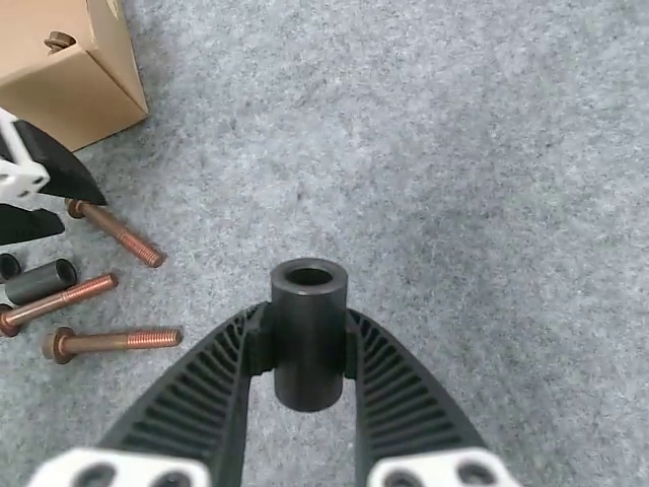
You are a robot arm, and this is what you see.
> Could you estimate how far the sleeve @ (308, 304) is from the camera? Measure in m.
around 0.109 m
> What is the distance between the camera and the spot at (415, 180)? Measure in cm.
around 26.6 cm
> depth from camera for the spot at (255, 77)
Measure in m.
around 0.312 m
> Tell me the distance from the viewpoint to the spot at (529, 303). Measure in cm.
around 23.3 cm
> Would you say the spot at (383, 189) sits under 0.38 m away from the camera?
yes
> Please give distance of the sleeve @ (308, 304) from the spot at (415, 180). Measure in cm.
around 17.4 cm
